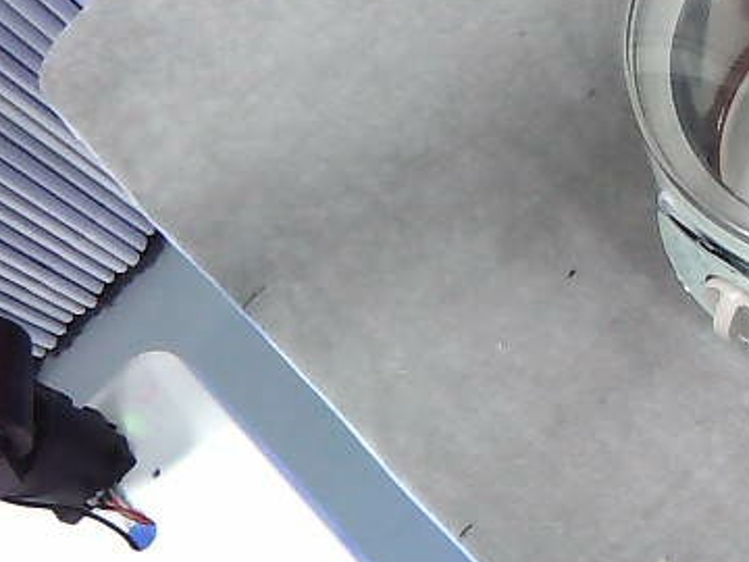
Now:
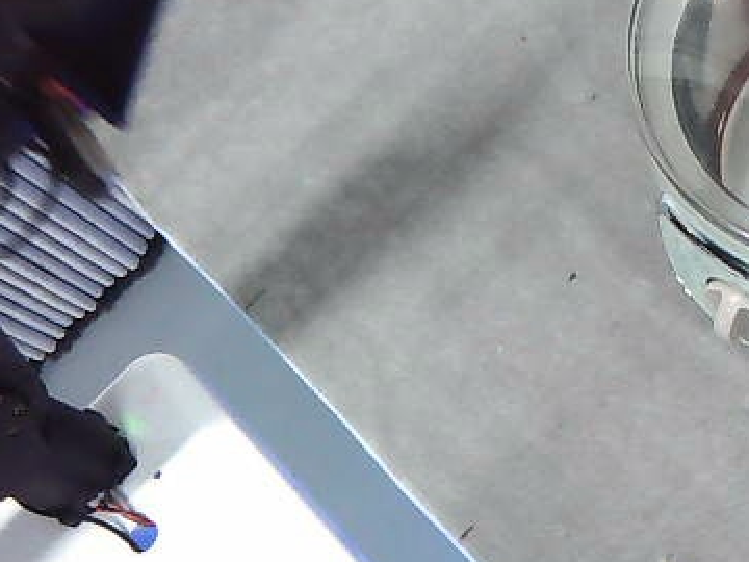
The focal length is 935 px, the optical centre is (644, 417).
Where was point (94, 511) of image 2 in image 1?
[93, 508]
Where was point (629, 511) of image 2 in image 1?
[628, 509]
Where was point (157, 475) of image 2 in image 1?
[156, 473]
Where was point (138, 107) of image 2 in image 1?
[136, 104]
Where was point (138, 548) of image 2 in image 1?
[137, 546]
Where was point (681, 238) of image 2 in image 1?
[680, 235]
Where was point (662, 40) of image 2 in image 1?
[661, 35]
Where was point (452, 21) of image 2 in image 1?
[450, 17]
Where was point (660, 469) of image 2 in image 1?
[660, 467]
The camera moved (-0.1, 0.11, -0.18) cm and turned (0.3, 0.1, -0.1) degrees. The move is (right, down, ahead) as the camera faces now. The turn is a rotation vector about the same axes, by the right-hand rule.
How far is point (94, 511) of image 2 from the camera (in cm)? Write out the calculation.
In image 1: (93, 508)
Lens distortion: small
Without the rotation = (93, 508) rotated by (-0.3, -0.1, 0.1) degrees = (90, 512)
Shift in x = 90 - 94 = -4 px, too small to triangulate
Depth ~ 55.6 cm
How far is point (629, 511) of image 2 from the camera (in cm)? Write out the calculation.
In image 1: (628, 509)
Lens distortion: small
Without the rotation = (628, 509) rotated by (-0.3, -0.1, 0.1) degrees = (626, 514)
Shift in x = 626 - 629 = -3 px, too small to triangulate
Depth ~ 48.5 cm
